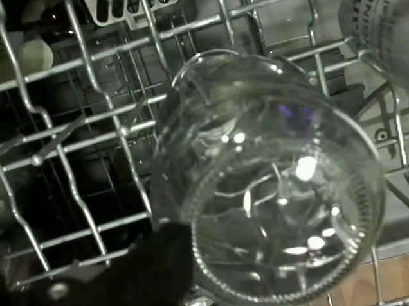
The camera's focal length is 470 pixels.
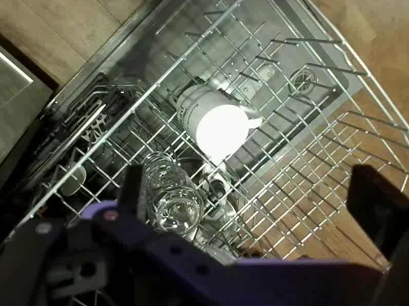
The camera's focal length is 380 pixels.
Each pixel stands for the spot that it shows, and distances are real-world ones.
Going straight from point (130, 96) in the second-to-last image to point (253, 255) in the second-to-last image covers 55.3 cm.
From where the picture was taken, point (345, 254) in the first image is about 14.3 cm away.
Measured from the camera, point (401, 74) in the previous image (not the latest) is 20.3 cm away.
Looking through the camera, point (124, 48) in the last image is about 93.9 cm away.
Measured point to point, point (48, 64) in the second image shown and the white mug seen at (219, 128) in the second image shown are 76.4 cm apart.
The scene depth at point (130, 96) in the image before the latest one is 67.4 cm.
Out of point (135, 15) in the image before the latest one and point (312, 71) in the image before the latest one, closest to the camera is point (312, 71) in the image before the latest one.
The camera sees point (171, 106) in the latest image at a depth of 98.3 cm.
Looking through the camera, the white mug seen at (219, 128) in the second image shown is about 52.7 cm away.
